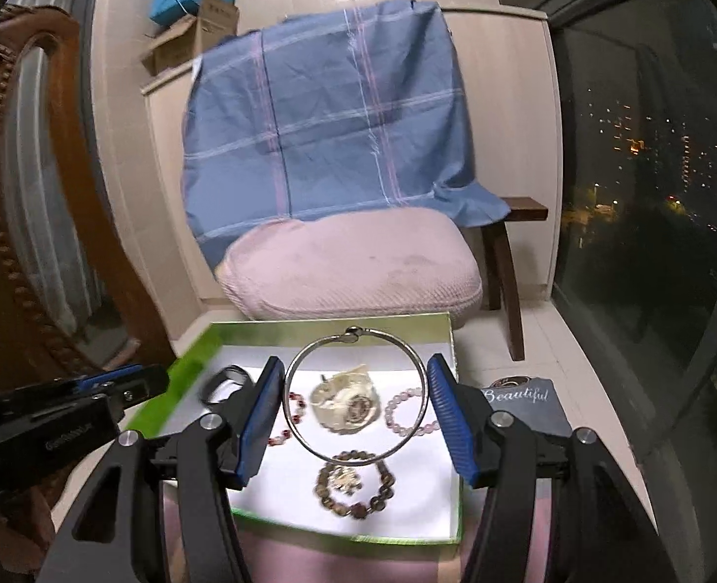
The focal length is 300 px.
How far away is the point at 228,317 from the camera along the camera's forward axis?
4.268 feet

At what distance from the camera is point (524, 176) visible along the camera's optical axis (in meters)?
0.856

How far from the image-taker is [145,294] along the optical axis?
0.945 ft

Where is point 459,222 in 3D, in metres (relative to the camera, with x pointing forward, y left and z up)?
(0.716, -0.253, 0.172)

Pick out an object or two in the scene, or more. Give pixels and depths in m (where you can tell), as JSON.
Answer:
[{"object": "box", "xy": [442, 330], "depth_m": 0.282}, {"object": "dark window", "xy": [648, 187]}, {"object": "silver bangle", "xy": [358, 399]}]

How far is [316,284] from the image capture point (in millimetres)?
364

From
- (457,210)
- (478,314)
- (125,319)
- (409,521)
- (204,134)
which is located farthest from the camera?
(478,314)

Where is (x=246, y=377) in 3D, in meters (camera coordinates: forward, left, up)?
(0.317, 0.126, -0.098)

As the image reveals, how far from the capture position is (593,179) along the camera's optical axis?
691 millimetres

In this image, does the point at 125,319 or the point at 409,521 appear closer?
the point at 409,521

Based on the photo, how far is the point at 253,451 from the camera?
0.076m

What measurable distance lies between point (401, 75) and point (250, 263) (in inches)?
28.74

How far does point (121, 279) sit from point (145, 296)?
3.7cm

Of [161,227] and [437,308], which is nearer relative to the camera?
[437,308]

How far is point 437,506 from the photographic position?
179 mm

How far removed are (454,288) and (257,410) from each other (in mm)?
281

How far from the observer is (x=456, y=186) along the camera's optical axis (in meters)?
0.847

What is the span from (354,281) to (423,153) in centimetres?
65.3
